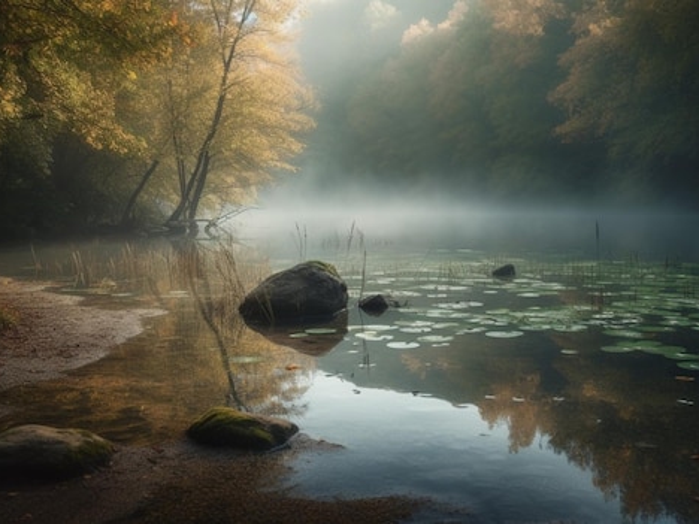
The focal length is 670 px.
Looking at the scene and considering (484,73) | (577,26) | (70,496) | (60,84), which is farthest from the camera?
(484,73)

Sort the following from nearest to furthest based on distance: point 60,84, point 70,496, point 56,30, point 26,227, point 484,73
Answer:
point 70,496
point 56,30
point 60,84
point 26,227
point 484,73

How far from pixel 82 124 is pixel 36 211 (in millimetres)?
14537

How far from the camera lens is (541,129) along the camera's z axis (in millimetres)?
53145

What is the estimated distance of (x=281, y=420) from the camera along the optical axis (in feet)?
20.6

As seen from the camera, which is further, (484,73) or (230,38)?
(484,73)

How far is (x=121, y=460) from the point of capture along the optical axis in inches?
218

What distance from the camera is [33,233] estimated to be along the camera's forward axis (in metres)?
30.4

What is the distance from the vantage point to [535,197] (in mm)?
55893

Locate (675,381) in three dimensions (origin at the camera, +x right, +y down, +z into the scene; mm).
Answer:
(3775, 1382, 7704)

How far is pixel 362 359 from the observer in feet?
29.8

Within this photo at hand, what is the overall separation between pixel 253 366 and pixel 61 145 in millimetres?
26842

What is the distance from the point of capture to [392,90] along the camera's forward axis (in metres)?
72.5

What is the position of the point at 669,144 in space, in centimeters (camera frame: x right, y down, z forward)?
(1762, -649, 3662)

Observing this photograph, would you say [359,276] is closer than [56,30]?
No

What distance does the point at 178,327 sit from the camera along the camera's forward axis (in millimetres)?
10948

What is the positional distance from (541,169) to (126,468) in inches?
2063

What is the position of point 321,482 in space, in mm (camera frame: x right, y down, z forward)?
(-215, 1722, 5213)

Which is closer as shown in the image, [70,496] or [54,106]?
[70,496]

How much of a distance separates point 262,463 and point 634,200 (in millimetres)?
47176

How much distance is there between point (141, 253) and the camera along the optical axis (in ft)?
80.0

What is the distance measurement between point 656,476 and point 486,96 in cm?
5875

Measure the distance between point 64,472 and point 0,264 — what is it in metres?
17.2
